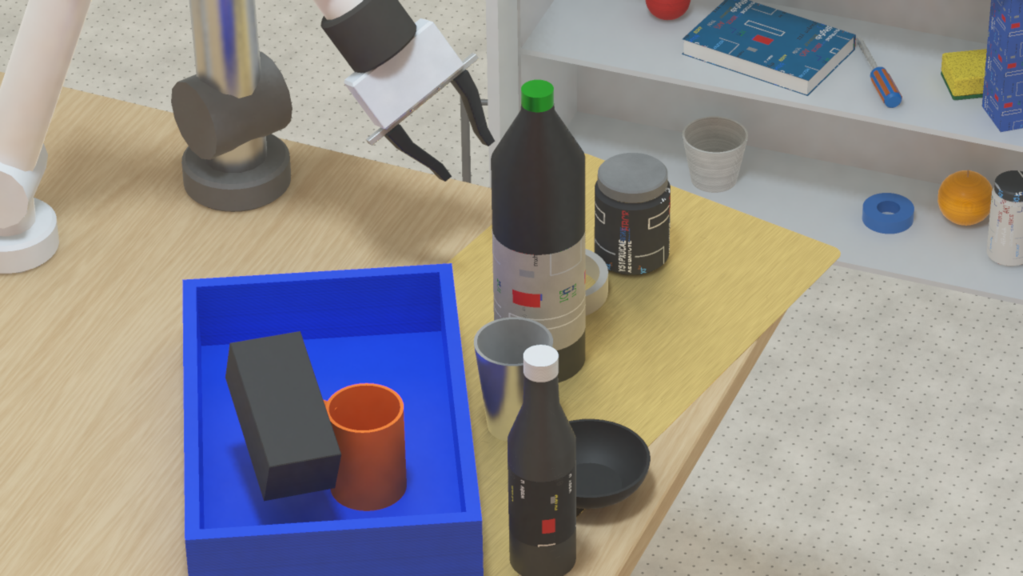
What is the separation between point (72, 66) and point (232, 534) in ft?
6.913

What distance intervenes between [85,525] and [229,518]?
131mm

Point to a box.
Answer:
(282, 416)

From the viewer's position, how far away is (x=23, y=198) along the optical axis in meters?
3.291

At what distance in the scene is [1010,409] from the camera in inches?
167.08

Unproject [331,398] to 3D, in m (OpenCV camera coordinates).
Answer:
(-0.164, 0.101, 3.028)

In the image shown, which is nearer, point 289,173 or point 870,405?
point 289,173

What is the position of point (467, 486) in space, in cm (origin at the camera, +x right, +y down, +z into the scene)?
(-3.9, 17.6, 295.9)

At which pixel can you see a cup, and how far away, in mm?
(505, 367), 3058 mm

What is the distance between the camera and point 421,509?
3.045 metres

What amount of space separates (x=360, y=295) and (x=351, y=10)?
0.917ft

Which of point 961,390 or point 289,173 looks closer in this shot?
point 289,173

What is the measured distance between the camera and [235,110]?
3366 mm

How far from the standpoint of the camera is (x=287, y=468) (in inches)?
116.08

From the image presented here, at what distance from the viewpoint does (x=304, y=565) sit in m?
2.936

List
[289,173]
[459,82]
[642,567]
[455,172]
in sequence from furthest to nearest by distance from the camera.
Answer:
1. [455,172]
2. [642,567]
3. [289,173]
4. [459,82]

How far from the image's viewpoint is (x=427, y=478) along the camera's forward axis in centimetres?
307.9

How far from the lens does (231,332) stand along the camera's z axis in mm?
3236

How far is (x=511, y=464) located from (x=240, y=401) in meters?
0.267
